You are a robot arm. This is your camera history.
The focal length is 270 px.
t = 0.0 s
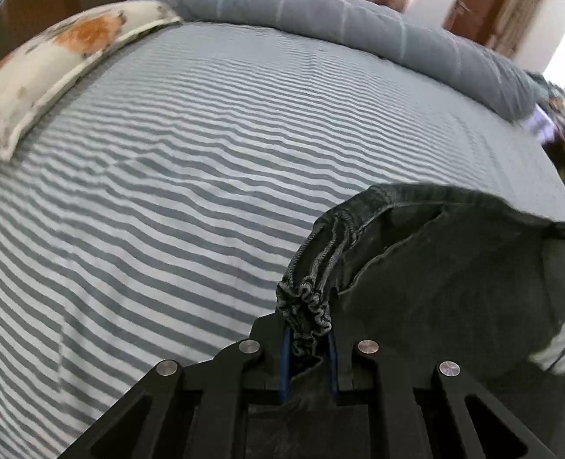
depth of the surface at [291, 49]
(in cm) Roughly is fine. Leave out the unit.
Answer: 52
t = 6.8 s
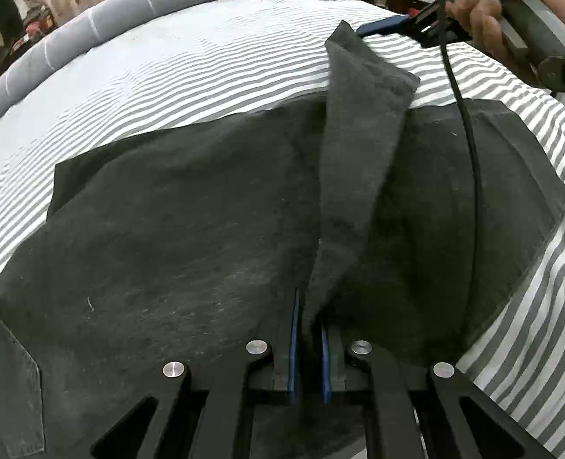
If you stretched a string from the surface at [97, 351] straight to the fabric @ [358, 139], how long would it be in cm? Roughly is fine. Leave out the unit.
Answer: 22
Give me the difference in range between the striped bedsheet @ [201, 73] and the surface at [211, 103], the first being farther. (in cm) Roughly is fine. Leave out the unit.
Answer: 4
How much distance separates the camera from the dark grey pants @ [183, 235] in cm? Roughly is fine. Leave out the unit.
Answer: 15
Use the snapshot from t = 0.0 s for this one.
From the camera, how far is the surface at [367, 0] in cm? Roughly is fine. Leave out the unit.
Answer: 194
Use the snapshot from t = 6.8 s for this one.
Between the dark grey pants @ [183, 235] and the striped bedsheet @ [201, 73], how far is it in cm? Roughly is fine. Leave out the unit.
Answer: 22
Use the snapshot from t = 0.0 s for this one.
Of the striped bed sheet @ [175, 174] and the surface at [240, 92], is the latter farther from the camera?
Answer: yes
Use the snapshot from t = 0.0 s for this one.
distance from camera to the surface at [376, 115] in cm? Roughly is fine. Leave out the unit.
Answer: 41
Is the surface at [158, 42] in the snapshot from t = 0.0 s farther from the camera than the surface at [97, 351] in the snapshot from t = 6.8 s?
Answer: yes
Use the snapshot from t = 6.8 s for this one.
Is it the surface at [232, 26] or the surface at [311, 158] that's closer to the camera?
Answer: surface at [311, 158]
